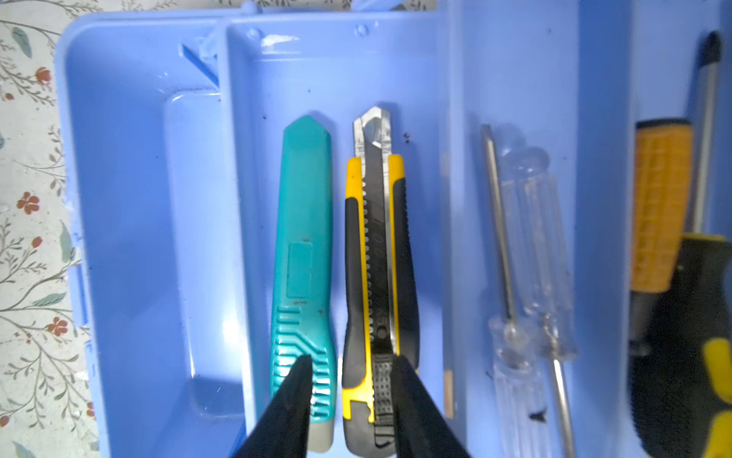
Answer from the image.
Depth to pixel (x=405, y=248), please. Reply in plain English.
Its depth is about 124mm.
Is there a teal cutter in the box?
Yes, a teal cutter is lying in one of the compartments.
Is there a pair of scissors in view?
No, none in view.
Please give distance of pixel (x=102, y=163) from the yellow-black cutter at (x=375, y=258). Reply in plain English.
About 164mm apart.
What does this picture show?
A blue compartment box on a floral surface holds two utility cutters and several screwdrivers, with dark gripper tips at the bottom edge.
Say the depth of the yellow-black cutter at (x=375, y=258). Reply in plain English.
Close to 123mm.
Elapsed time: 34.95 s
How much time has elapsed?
The elapsed time is 34.95 s.
